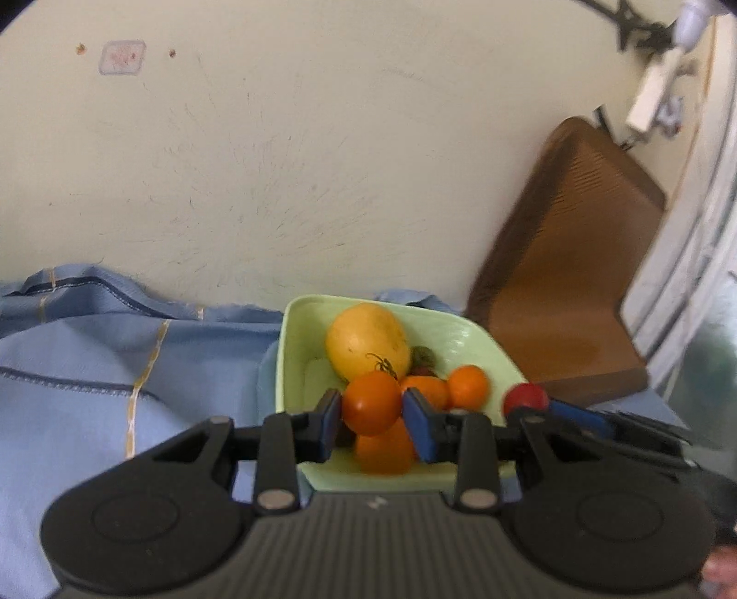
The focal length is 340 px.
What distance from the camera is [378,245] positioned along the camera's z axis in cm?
29.9

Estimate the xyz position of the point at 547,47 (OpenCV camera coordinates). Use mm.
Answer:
(160, -252, 217)

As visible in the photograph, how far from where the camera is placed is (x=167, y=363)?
0.217m

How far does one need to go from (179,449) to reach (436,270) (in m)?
0.294

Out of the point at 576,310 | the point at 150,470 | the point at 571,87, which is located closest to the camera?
the point at 150,470

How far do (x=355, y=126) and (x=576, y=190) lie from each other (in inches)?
9.07

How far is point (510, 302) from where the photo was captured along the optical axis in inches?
14.61

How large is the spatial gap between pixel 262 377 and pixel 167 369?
2.81 inches

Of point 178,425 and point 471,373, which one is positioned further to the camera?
point 471,373

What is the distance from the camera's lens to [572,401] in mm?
320

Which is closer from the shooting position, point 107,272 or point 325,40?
point 325,40

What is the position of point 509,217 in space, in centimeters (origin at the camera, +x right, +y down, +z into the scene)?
(12.9, -9.7, 30.7)

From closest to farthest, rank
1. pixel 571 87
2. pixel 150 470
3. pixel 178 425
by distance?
pixel 150 470
pixel 178 425
pixel 571 87

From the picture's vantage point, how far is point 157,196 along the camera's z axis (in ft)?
0.671

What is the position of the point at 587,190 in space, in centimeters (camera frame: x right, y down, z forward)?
(22.4, -13.5, 29.8)

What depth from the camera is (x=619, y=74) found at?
249mm

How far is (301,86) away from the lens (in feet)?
0.642

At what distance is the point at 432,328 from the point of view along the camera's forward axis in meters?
0.305

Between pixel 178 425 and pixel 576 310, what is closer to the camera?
pixel 178 425

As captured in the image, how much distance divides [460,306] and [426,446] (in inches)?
10.93

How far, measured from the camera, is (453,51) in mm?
207

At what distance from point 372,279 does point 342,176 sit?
0.343 feet

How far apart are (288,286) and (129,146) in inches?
7.11
